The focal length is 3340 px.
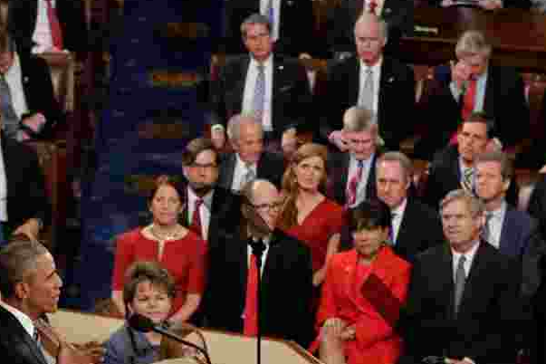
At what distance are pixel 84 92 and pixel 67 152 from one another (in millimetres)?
1061

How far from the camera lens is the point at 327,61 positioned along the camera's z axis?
547 inches

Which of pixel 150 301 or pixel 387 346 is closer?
pixel 150 301

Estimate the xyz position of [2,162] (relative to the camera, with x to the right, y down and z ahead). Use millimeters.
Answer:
(-1018, -73, 12534)

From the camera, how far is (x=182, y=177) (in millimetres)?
12999

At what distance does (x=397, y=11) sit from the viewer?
14.5 meters

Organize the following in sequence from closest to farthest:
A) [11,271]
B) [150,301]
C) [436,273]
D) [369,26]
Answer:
[11,271]
[150,301]
[436,273]
[369,26]

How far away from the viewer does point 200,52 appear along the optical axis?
644 inches

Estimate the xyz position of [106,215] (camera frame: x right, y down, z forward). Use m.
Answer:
(-0.70, 0.14, 14.10)

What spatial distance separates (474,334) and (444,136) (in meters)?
2.72

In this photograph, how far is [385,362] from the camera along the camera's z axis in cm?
1070

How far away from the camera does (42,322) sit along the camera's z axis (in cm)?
762

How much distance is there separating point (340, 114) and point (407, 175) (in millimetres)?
1895

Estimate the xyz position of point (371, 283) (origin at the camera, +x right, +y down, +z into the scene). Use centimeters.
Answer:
(32, 33, 1068)

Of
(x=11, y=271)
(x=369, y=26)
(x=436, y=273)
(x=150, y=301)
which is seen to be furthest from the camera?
(x=369, y=26)

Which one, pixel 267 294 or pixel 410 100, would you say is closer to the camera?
pixel 267 294

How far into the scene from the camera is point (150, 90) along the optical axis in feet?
51.8

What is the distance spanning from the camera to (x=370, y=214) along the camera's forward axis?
10.8 meters

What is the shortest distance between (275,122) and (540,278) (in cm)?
257

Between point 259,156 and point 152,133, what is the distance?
2.71m

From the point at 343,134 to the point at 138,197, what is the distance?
192 cm

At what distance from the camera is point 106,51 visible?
16140 mm

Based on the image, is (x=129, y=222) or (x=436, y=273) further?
(x=129, y=222)
